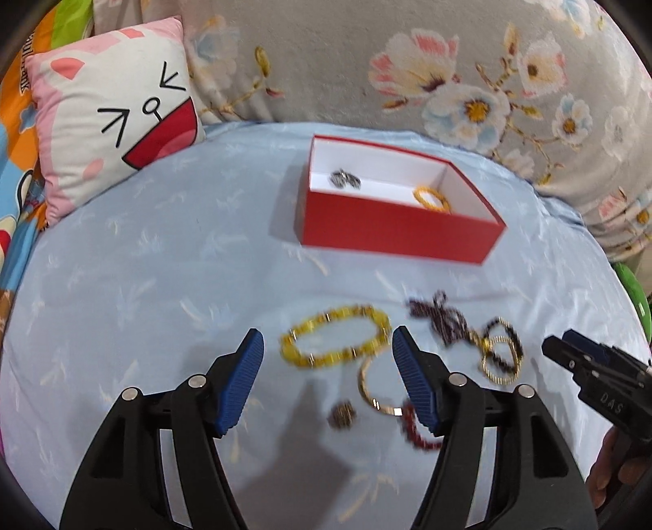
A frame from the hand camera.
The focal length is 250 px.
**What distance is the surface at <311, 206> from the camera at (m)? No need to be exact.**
Roughly 0.22 meters

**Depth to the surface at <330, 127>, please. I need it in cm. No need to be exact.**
Roughly 50 centimeters

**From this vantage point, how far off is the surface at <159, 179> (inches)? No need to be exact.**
Roughly 13 inches

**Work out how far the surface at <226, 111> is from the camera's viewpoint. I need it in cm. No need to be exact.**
Roughly 47 centimeters

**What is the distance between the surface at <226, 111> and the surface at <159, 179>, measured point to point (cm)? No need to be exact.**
Roughly 27 centimeters

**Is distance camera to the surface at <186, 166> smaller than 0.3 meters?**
No

